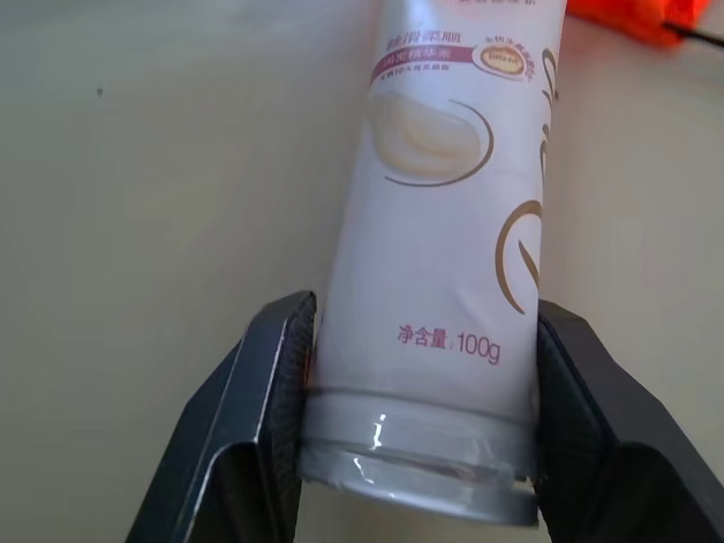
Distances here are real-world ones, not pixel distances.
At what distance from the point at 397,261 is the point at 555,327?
0.097 ft

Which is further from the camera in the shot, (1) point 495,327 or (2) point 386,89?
(2) point 386,89

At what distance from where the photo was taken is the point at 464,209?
8.4 centimetres

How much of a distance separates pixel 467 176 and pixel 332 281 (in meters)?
0.033

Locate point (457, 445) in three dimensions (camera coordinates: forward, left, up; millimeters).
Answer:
(68, -14, -26)

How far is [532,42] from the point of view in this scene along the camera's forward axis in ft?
0.336

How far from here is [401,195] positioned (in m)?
0.087

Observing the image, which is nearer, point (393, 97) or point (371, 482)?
point (371, 482)

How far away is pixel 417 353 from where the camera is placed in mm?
74

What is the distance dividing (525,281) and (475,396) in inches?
0.92

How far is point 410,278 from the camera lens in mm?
79

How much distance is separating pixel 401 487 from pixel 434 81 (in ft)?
0.257

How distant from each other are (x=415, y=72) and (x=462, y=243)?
43 mm

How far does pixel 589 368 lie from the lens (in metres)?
0.068

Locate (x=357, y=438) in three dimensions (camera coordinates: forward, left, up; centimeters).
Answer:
(7.0, 0.1, -2.6)

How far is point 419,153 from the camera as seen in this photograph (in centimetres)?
9.0

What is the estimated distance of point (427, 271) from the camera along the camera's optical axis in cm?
7.9

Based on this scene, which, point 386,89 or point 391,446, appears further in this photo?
point 386,89

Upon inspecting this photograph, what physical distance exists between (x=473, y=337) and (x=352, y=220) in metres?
0.034

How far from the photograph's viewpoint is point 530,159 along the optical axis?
0.093 metres

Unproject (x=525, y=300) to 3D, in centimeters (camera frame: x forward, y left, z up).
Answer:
(8.0, -2.9, -0.5)
